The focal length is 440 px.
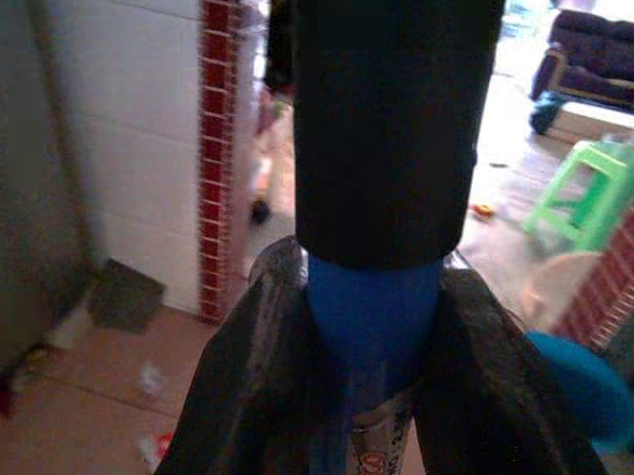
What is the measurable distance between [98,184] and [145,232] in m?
0.148

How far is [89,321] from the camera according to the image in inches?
40.30

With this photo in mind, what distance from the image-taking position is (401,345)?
6.9 centimetres

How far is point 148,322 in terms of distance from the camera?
1074 millimetres

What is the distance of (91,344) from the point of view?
0.998m

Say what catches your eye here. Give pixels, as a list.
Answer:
- green stool (581, 191)
- dark sofa (596, 47)

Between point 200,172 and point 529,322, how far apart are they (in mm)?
1011

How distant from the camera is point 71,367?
948 mm

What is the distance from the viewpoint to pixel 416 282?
6.3 centimetres

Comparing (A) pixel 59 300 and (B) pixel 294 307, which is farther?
(A) pixel 59 300

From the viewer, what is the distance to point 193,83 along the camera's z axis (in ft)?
2.680

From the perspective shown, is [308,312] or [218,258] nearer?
[308,312]

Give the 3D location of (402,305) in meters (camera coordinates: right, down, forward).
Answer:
(0.013, 0.010, 0.064)

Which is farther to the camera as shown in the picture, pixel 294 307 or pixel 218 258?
pixel 218 258

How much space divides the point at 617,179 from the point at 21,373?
1.794 m

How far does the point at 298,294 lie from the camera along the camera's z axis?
0.228ft

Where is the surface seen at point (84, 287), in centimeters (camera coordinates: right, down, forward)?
(-54.3, 11.8, 101.6)
